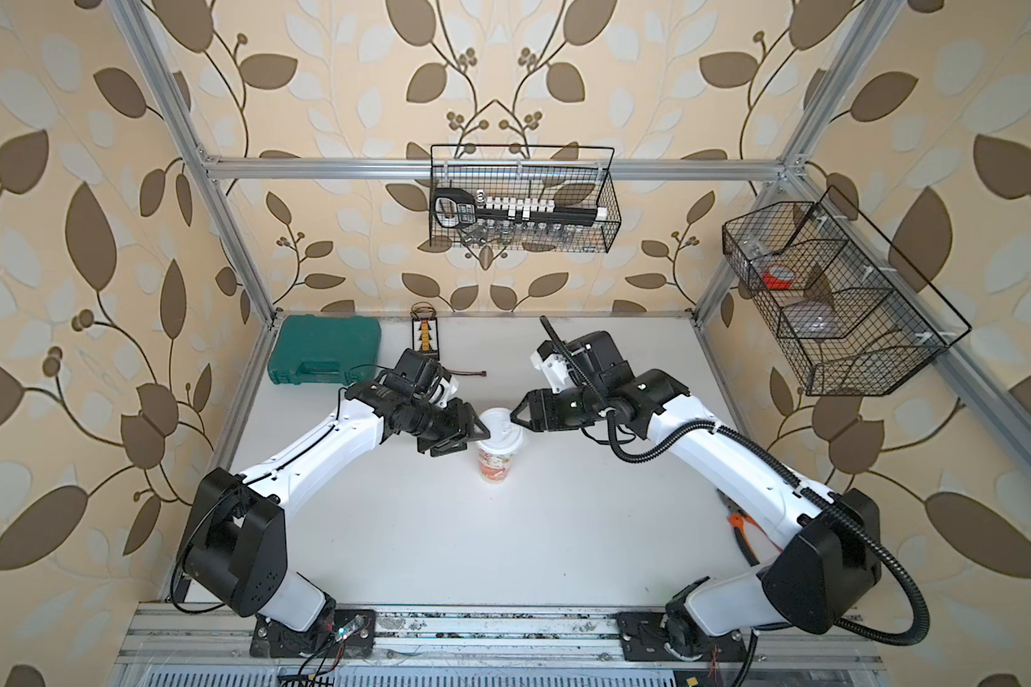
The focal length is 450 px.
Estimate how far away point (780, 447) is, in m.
0.98
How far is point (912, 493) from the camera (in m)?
0.69
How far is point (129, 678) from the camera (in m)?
0.72
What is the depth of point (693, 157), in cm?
93.4
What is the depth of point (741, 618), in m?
0.56
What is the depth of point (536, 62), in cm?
80.7
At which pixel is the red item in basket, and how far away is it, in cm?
(773, 282), 83.4 cm
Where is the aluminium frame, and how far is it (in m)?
(1003, 402), 0.556 m
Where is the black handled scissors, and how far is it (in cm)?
(460, 196), 81.8 cm
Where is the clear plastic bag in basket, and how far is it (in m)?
(808, 316), 0.806 m
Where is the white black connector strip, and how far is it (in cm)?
(500, 205), 83.1 cm
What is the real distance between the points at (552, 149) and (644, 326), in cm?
55.2
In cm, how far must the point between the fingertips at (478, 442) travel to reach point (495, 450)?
3.5
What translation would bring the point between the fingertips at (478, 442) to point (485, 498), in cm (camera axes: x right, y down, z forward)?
2.0, 13.3, 10.6
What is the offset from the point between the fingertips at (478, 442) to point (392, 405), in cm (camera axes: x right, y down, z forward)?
-12.3, -8.7, -20.9
